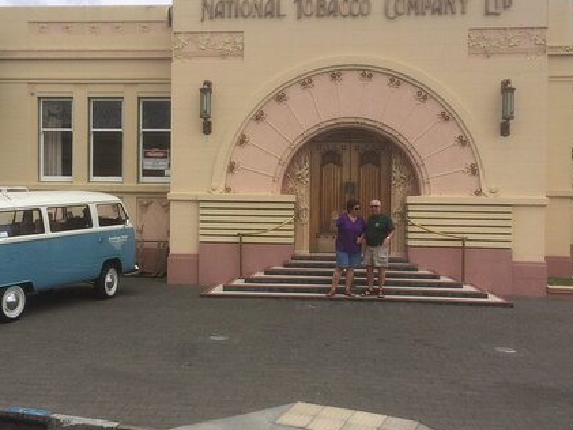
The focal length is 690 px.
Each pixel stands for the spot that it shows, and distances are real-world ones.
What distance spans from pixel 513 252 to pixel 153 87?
28.9 ft

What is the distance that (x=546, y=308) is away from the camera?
510 inches

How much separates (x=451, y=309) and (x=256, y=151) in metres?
5.07

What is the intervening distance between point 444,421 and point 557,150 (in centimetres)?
1119

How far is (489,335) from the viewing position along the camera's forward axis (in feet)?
34.2

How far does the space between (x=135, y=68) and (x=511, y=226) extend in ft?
29.9

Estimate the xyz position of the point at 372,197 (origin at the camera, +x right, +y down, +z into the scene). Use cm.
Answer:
(183, -37, 1492)

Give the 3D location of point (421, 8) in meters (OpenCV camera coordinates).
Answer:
(2.74, -4.22, 14.19)

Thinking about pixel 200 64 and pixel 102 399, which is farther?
pixel 200 64

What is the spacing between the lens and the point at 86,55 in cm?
1596

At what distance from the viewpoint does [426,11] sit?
14.2 m

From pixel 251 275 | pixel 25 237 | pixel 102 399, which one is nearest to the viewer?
pixel 102 399

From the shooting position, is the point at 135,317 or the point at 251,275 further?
the point at 251,275

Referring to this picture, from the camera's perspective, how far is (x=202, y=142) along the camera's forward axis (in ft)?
47.5

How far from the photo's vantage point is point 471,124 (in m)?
14.1

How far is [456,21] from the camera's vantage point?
1415cm

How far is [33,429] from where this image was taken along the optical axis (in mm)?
6362

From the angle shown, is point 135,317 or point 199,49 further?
point 199,49

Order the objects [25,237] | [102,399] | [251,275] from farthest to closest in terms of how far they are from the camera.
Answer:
1. [251,275]
2. [25,237]
3. [102,399]

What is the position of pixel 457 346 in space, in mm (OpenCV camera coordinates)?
(2350, 1805, 9643)

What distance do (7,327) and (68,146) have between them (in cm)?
719

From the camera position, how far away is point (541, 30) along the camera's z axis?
14007 mm

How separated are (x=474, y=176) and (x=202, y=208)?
5.61 meters
